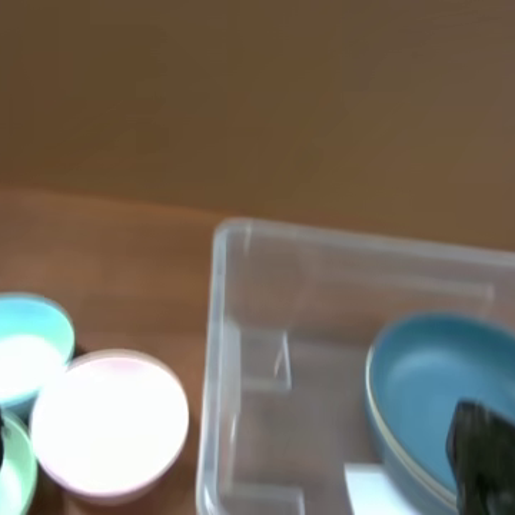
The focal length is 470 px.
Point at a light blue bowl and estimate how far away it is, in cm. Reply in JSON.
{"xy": [0, 345], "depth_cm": 44.0}
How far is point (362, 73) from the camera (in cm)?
54.8
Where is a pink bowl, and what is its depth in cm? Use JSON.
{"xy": [110, 409], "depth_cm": 39.9}
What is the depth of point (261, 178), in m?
0.643
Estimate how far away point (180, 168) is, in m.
0.636
